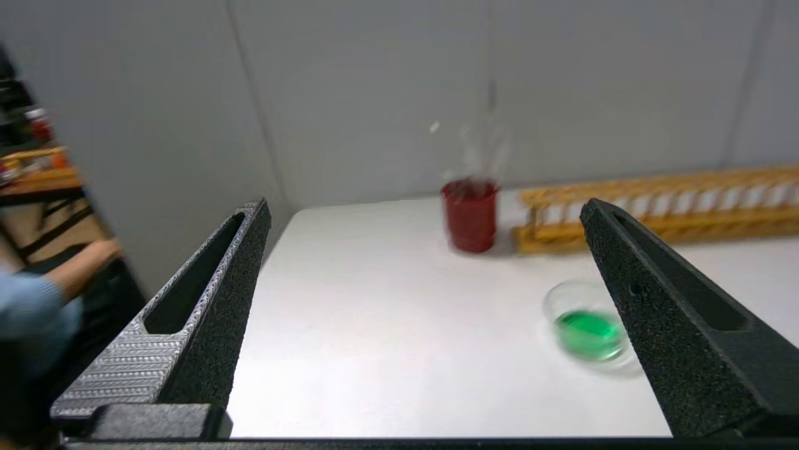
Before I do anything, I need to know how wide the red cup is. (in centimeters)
~6.9 cm
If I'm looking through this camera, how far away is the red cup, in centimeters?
~59.9 cm
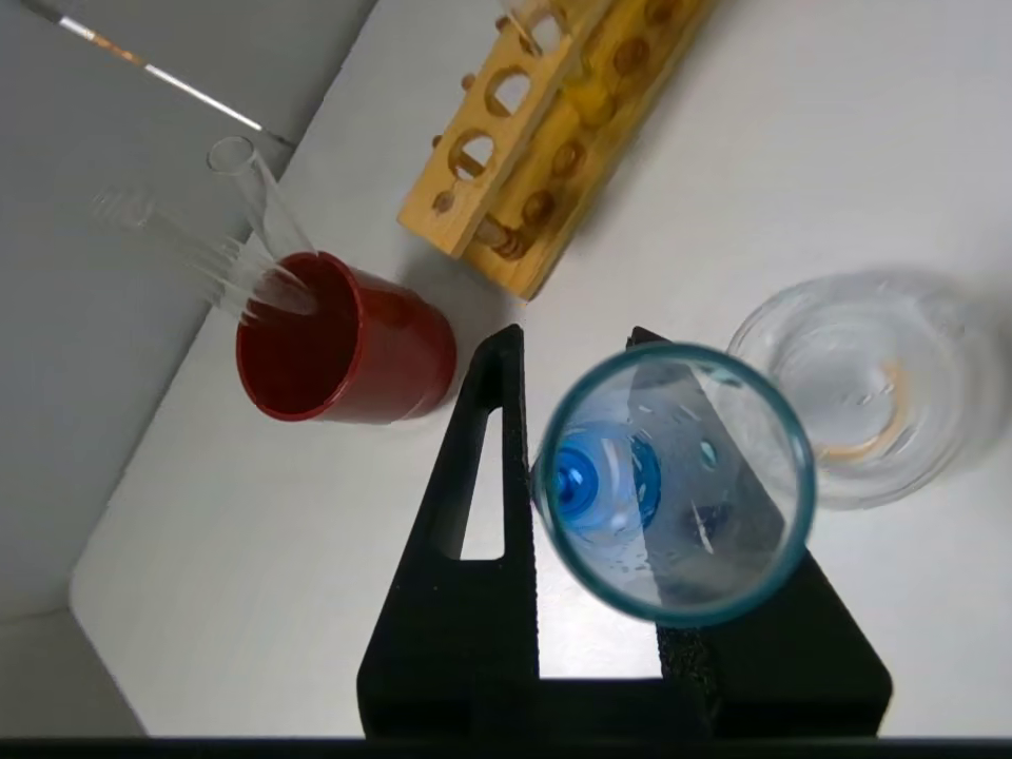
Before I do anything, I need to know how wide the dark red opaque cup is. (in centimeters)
~7.3 cm
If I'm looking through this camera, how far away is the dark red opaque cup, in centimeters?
~36.6 cm
